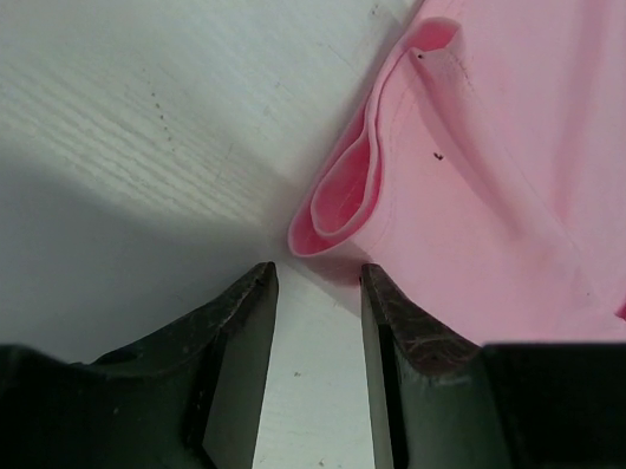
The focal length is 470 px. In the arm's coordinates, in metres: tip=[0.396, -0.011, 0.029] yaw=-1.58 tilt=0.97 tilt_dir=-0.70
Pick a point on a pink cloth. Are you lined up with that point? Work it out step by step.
Pink cloth: at (491, 216)
Going straight down, the gripper lands at: (291, 265)
Error right in the picture ≈ 0.113 m
Error up in the picture ≈ 0.004 m
Picture right, in the arm's axes = (cos(yaw), sin(yaw)) = (cos(-1.58), sin(-1.58)) = (-0.009, -1.000)
Picture up, in the arm's axes = (-sin(yaw), cos(yaw)) = (1.000, -0.009)
Move = error right × picture right + error up × picture up = 0.113 × (-0.009, -1.000) + 0.004 × (1.000, -0.009) = (0.003, -0.113) m
Goal = tip + move = (0.396, -0.011) + (0.003, -0.113) = (0.399, -0.124) m
Distance to move = √(0.003² + (-0.113)²) = 0.113 m
Lined up (within 0.02 m)? 0.113 ≥ 0.02, so no
